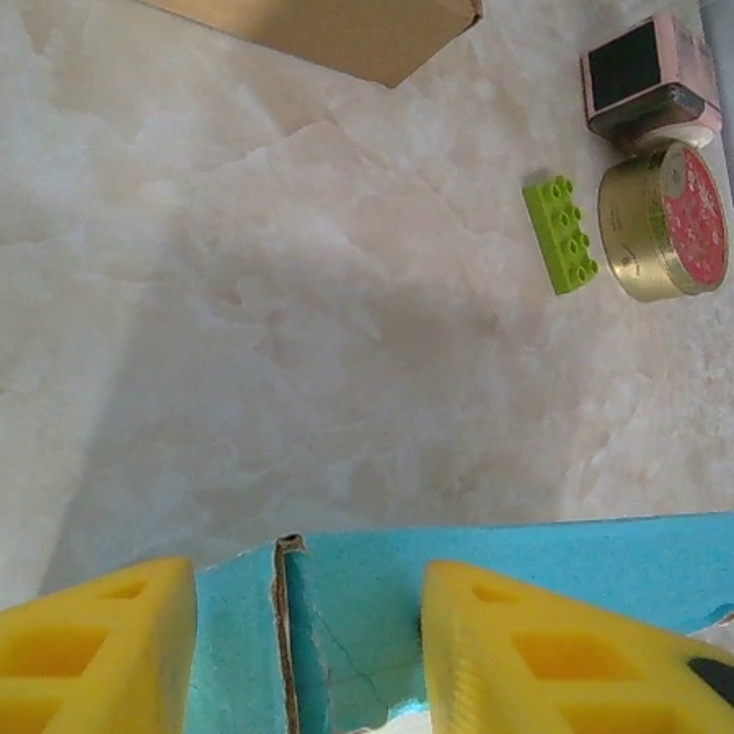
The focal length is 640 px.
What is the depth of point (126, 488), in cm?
19.8
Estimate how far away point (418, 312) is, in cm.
29.1
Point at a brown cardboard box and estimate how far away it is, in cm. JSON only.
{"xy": [369, 18], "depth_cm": 24.9}
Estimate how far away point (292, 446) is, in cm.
23.9
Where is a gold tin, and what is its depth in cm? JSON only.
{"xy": [663, 221], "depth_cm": 37.7}
